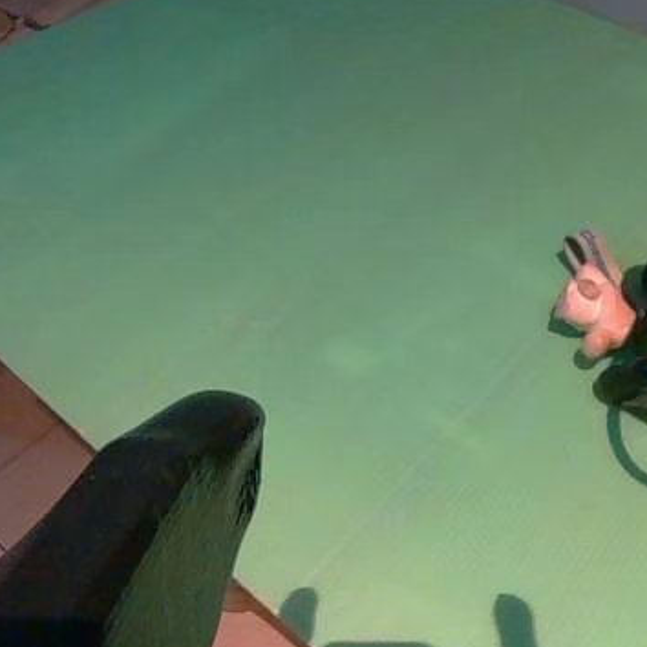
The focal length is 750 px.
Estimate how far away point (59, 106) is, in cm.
46.8
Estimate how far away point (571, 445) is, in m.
0.32
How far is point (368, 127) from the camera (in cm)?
45.7
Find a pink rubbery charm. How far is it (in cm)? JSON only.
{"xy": [591, 304], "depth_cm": 34.2}
